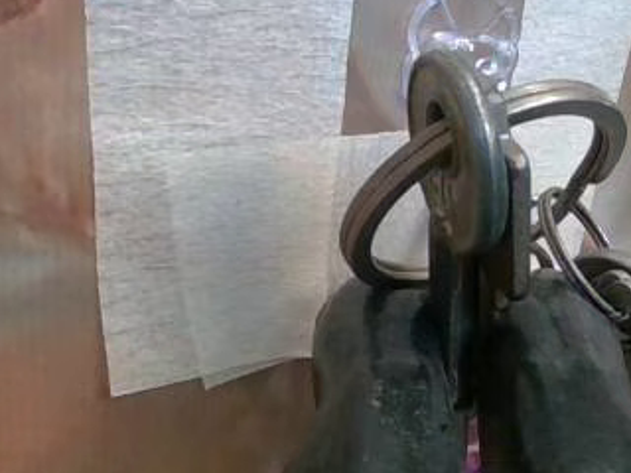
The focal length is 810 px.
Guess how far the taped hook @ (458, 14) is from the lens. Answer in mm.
Approximately 119 millimeters.
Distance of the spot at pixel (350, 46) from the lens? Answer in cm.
Approximately 11.0 centimeters.
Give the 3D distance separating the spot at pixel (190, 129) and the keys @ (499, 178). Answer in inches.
Approximately 1.5 inches.
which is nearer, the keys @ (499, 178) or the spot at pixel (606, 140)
The keys @ (499, 178).
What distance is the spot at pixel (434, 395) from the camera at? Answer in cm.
Approximately 8.0 centimeters.
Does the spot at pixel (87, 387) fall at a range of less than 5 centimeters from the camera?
Nope.
